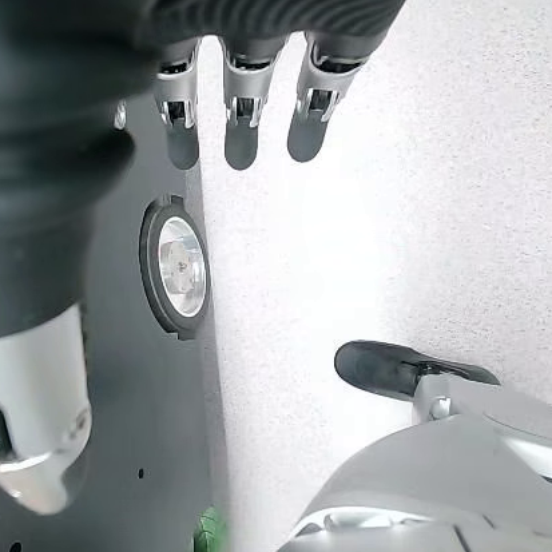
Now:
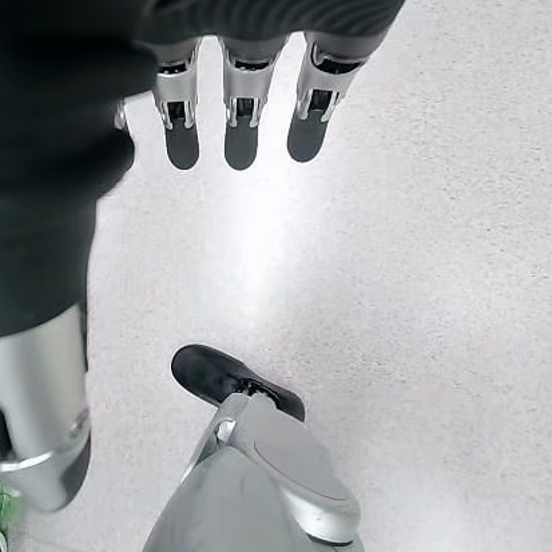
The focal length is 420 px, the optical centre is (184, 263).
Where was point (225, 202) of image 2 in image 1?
[339, 195]
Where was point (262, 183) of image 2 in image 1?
[373, 166]
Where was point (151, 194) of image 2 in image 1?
[263, 210]
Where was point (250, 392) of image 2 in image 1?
[435, 373]
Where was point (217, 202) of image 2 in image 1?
[331, 198]
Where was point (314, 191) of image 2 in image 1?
[432, 156]
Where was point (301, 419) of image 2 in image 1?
[497, 390]
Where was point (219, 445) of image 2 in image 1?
[449, 415]
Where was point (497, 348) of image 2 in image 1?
out of view
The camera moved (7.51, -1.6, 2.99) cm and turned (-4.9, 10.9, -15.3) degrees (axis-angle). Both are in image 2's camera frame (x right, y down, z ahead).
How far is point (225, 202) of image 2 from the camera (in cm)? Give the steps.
Same point in image 1: (339, 195)
Lens distortion: small
Corrected for the turn = (339, 195) rotated by (4.9, -10.9, 15.3) degrees = (272, 194)
Parallax in x = 272 - 225 = 47 px
Pixels from centre = 272 - 184 = 88 px
Depth = (focal length * move right - pixels from centre * move ahead) / parallax = (420 * 7.51 - 88 * 2.99) / 47 = (3154.2 - 263.12) / 47 = 2891.08 / 47 = 61.5 cm
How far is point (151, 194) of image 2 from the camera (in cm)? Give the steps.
Same point in image 1: (263, 210)
Lens distortion: small
Corrected for the turn = (263, 210) rotated by (4.9, -10.9, 15.3) degrees = (199, 187)
Parallax in x = 199 - 151 = 48 px
Pixels from centre = 199 - 184 = 15 px
Depth = (focal length * move right - pixels from centre * move ahead) / parallax = (420 * 7.51 - 15 * 2.99) / 48 = (3154.2 - 44.85) / 48 = 3109.35 / 48 = 64.8 cm
